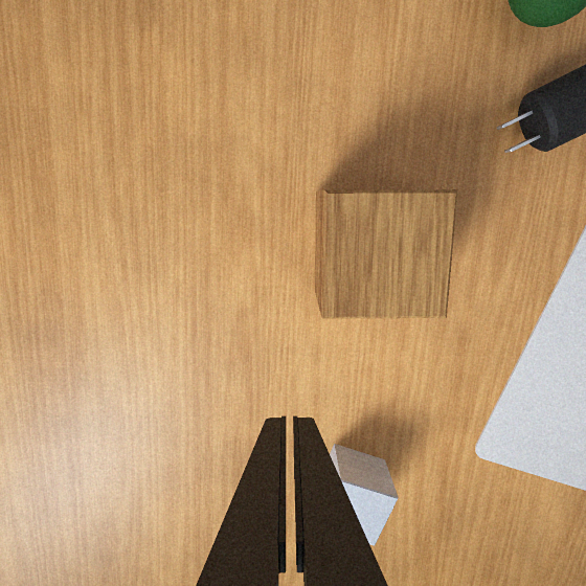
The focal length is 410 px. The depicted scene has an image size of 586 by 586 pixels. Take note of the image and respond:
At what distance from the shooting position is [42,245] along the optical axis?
0.766 ft

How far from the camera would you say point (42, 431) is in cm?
26.1

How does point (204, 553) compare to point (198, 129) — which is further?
point (204, 553)

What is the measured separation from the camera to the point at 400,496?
0.903 ft

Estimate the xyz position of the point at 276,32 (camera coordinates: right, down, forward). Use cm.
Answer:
(-0.8, -13.4, 20.9)

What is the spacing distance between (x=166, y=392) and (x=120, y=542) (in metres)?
0.120

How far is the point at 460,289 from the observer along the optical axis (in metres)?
0.242

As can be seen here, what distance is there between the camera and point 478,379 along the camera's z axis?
0.256 metres

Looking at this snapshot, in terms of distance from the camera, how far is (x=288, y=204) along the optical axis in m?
0.230

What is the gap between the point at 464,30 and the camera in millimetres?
210

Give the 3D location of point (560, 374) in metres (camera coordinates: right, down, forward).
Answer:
(0.167, 0.051, 0.254)

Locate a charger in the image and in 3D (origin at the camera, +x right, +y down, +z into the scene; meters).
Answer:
(553,112), at (0.124, -0.086, 0.194)

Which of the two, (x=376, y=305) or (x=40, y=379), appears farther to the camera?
(x=40, y=379)

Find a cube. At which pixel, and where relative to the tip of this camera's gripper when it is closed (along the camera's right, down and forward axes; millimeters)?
[384, 252], offset (41, -52, 73)

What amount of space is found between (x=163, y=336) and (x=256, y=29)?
17.7 centimetres

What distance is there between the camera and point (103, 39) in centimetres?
20.9

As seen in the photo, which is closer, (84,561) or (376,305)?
(376,305)

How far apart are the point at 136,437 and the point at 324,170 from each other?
0.205 meters

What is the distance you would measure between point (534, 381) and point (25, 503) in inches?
13.54
